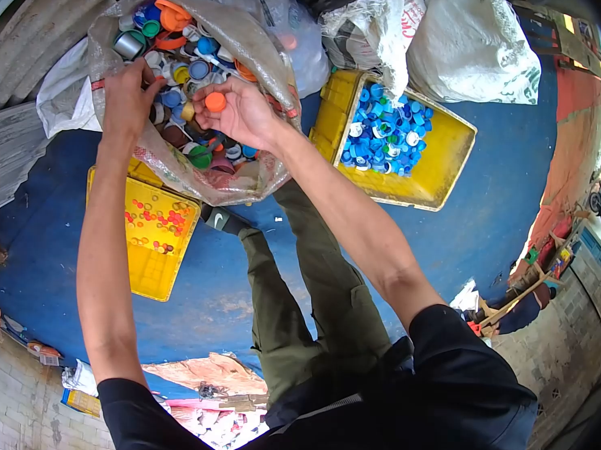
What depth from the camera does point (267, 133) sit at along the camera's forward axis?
0.324 meters

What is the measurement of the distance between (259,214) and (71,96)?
94.5 cm

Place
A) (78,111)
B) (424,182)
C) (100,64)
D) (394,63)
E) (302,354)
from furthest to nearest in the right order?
(424,182) → (302,354) → (394,63) → (78,111) → (100,64)

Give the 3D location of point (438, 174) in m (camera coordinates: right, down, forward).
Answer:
(0.671, -0.235, 1.046)

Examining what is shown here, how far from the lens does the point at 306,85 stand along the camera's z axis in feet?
2.091

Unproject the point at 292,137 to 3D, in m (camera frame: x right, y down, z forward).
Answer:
(-0.010, -0.118, 0.321)

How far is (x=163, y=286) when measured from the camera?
42.16 inches

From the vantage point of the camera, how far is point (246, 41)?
0.899 feet

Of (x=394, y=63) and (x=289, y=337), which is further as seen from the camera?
(x=289, y=337)

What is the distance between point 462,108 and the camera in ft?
3.386

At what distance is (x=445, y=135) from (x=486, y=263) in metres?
1.947

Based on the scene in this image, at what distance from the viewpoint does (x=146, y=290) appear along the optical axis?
3.185ft

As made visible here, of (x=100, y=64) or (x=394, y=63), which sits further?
(x=394, y=63)

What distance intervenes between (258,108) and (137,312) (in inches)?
71.93

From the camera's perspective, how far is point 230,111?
33.6cm

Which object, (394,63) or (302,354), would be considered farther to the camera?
(302,354)

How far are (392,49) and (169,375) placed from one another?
11.972 feet

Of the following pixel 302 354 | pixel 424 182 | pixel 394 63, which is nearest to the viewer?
pixel 394 63

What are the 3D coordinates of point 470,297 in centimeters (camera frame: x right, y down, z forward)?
(200.0, 83.3, 228.3)

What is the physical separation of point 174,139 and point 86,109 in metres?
0.218

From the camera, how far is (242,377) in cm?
245.5

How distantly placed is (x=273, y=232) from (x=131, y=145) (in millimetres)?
1049

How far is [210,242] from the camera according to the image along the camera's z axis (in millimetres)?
1246
